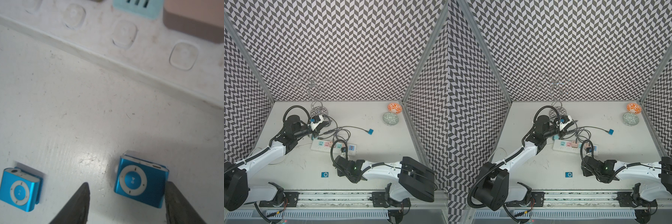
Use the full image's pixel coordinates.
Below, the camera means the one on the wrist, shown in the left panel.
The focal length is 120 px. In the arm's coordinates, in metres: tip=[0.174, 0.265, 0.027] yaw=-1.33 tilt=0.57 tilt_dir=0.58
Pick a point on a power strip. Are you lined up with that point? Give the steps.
Power strip: at (184, 64)
Spot straight below the gripper: (119, 187)
Gap right in the picture ≈ 0.043 m
Gap up in the picture ≈ 0.080 m
Picture right, in the arm's axes = (cos(yaw), sin(yaw)) = (cos(-1.33), sin(-1.33)) = (0.238, -0.971)
Picture up, in the arm's axes = (-sin(yaw), cos(yaw)) = (0.971, 0.238)
Move = gap right * picture right + gap up * picture up = 0.043 * (0.238, -0.971) + 0.080 * (0.971, 0.238) = (0.088, -0.023) m
New position = tip + move = (0.174, 0.265) + (0.088, -0.023) = (0.262, 0.242) m
Distance to move = sqrt(0.088^2 + (-0.023)^2) = 0.091 m
Lined up (within 0.02 m)? 0.091 >= 0.02, so no
